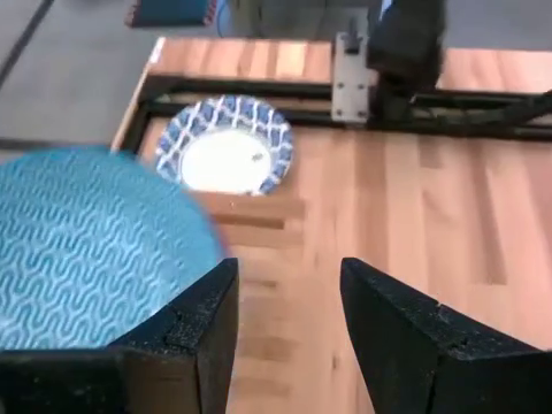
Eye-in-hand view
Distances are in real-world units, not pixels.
[INFO] Euclidean the point at column 533, row 90–the point at column 107, row 182: 26.1 in.
[INFO] sensor-to-point at column 383, row 297 distance: 3.2 in.
[INFO] the point at column 400, row 276 distance to camera: 17.7 in.
[INFO] the point at column 373, row 236 depth: 18.8 in.
[INFO] real distance the point at column 193, row 52 to the point at column 400, row 276: 20.4 in.
[INFO] camera-to-point at column 107, row 182 distance: 6.2 in.
[INFO] distance between the point at column 373, row 236 and the point at column 375, row 105: 7.9 in.
